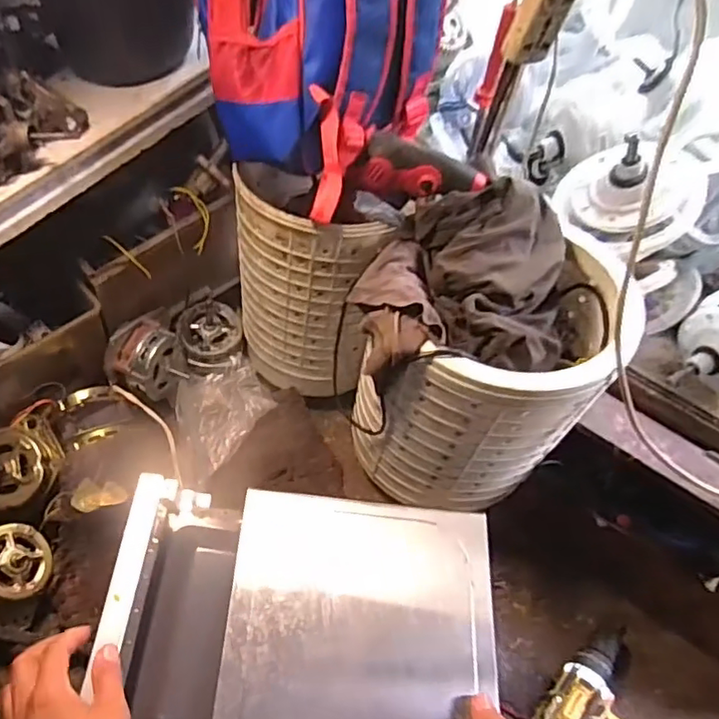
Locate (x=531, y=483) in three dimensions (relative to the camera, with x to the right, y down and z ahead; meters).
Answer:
(0.245, 0.195, 0.942)

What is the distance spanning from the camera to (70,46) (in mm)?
826

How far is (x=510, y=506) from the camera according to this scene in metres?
0.953

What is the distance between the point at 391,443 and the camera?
0.833 meters

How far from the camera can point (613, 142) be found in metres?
0.998

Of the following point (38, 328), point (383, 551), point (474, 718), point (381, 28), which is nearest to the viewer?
point (474, 718)

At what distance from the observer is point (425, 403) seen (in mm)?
732

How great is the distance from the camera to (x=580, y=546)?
0.915 m

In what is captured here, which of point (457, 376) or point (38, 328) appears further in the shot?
point (38, 328)

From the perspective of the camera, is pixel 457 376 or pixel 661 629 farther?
pixel 661 629

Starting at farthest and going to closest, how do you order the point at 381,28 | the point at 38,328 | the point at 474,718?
the point at 38,328 > the point at 381,28 > the point at 474,718

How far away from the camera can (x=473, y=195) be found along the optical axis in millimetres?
759

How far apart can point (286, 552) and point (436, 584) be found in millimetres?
161

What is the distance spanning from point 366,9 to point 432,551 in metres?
0.577

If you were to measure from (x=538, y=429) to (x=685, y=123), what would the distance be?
0.481 metres

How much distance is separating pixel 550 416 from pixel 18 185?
688 millimetres

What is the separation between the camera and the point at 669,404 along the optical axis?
0.926m

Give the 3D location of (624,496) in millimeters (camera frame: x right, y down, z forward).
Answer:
(354, 202, 902)

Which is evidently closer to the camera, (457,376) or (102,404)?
(457,376)

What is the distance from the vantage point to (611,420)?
0.875 metres

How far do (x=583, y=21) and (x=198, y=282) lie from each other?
0.686 meters

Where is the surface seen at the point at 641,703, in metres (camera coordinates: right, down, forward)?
(0.373, 0.474, 0.837)

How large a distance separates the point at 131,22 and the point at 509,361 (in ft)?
2.131
